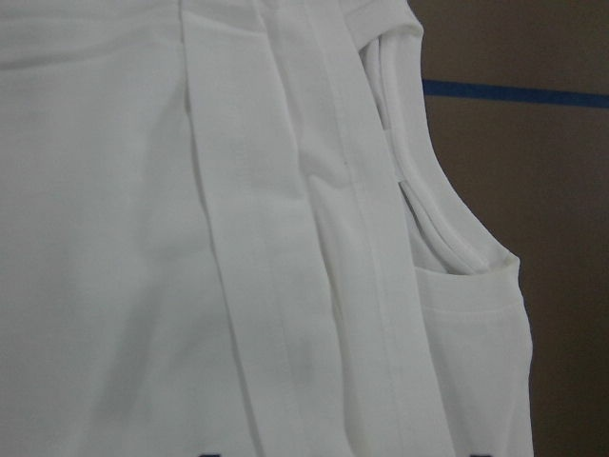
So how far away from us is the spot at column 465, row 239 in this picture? 25.6 cm.
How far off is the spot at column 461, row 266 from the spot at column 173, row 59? 18.9 cm.
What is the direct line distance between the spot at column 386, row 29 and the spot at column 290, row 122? 8.9 cm.
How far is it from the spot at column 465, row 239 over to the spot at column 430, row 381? 8.4 cm.
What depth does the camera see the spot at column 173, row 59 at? 21.8 cm.
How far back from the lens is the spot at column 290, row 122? 23.2 cm.
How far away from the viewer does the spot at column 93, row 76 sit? 20.4 cm.
